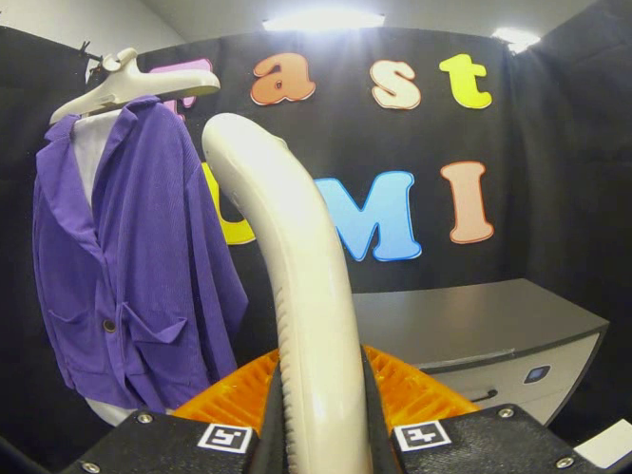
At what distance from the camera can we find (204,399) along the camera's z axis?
9.1 centimetres

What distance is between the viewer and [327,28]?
0.938 metres

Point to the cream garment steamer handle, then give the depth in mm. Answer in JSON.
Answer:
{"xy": [302, 308], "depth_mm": 111}

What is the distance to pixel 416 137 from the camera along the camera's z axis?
0.932 m

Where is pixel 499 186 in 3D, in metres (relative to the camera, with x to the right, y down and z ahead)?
(0.622, -0.186, 0.915)

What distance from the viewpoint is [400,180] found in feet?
3.075

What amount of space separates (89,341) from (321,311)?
1.584 feet

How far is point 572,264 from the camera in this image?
0.667 m

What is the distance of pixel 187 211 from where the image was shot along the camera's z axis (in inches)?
16.25

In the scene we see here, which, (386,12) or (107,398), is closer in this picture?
(107,398)

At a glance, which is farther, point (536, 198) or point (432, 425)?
point (536, 198)

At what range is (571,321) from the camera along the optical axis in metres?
0.342

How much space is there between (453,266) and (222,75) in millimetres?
1103

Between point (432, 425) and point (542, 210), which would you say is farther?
point (542, 210)

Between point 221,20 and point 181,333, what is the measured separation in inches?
134.29

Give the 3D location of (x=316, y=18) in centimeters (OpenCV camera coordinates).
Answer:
(-1.6, -243.3, 232.5)

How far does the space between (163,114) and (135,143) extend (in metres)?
0.066

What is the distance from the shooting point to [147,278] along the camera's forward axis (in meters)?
0.390

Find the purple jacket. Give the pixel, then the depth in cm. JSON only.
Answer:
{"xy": [131, 270], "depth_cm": 38.5}
